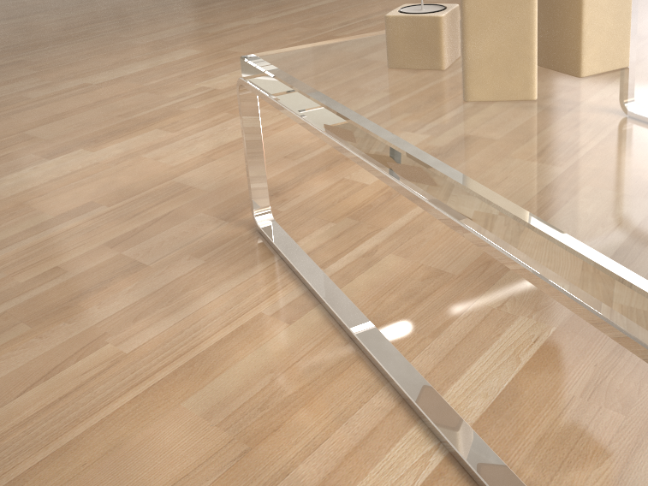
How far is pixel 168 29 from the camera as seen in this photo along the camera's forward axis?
240 centimetres

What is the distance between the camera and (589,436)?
2.17 feet

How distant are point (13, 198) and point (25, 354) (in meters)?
0.47

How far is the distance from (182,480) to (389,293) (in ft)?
1.05

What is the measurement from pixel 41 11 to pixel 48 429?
2663 mm

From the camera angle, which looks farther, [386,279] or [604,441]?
[386,279]

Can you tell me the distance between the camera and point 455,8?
2.60ft

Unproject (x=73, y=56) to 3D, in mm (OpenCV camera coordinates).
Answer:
(-741, -545, 2152)

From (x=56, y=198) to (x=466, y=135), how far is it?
0.81 m

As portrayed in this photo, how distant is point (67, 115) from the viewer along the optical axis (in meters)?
1.62

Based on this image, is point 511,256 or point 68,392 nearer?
point 511,256

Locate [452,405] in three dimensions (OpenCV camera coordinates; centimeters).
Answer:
(12, 14, 71)

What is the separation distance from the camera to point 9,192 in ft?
4.09

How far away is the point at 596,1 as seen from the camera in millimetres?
689

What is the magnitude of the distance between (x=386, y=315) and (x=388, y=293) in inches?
1.7

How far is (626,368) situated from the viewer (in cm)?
73

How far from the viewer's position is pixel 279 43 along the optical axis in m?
2.08

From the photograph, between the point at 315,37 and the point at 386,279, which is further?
the point at 315,37

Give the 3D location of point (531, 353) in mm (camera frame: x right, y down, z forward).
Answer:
(202, 106, 764)

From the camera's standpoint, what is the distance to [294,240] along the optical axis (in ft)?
3.33

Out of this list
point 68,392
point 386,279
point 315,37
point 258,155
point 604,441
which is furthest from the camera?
point 315,37

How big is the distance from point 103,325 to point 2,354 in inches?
4.1

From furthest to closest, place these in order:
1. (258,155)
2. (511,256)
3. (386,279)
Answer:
(258,155) → (386,279) → (511,256)
